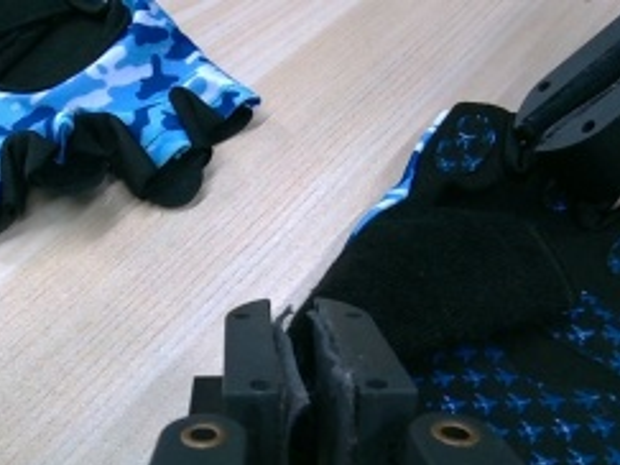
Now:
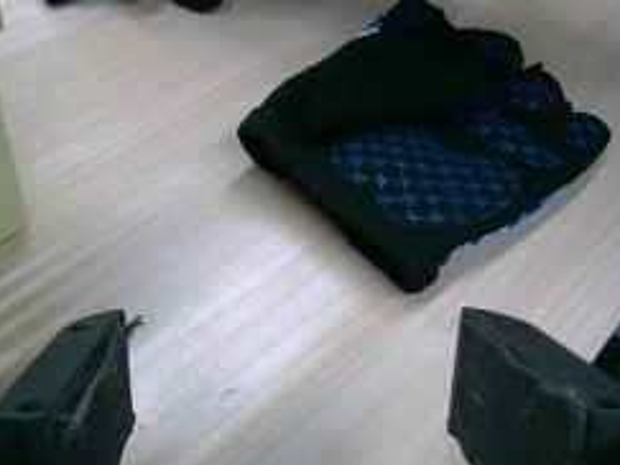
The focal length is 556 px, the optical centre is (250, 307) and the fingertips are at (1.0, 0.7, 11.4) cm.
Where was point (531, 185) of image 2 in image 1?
out of view
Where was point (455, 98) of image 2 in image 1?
[525, 310]
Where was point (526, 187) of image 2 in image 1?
out of view
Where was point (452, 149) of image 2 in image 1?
[535, 380]
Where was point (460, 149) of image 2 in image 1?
[547, 378]
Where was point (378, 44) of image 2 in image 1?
[409, 229]
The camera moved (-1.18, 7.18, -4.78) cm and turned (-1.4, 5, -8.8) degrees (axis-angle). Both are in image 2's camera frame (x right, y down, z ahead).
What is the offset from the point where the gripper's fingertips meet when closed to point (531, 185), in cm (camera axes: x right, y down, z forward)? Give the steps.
Same point in image 1: out of view, so can't triangulate
Depth by eye ≈ 16.3 cm
Right of the camera = (x - centre x) * depth / focal length = (531 - 250) * 16.3 / 556 = 8.2 cm
Down from the camera = (y - centre y) * depth / focal length = (185 - 307) * 16.3 / 556 = -3.6 cm
From the fingertips = (right, down, depth) - fingertips = (8.2, -3.6, 16.3) - (1.0, 0.7, 11.4) = (7.2, -4.3, 4.9) cm
Between the fingers? no
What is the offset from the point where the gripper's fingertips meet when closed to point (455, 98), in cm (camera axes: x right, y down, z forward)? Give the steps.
Same point in image 1: (525, 310)
Lens distortion: small
With the camera's turn undone = (525, 310) rotated by (1.4, -5, 8.8) degrees = (464, 333)
Parallax in y = 333 - 98 = 235 px
Pixels from centre = 333 - 307 = 26 px
Depth = (focal length * move down - pixels from centre * move ahead) / parallax = (556 * 7.18 - 26 * (-4.78)) / 235 = (3992.08 - (-124.28)) / 235 = 4116.36 / 235 = 17.5 cm
Right of the camera = (x - centre x) * depth / focal length = (455 - 250) * 17.5 / 556 = 6.5 cm
Down from the camera = (y - centre y) * depth / focal length = (98 - 307) * 17.5 / 556 = -6.6 cm
From the fingertips = (right, down, depth) - fingertips = (6.5, -6.6, 17.5) - (1.0, 0.7, 11.4) = (5.5, -7.3, 6.1) cm
Between the fingers? no
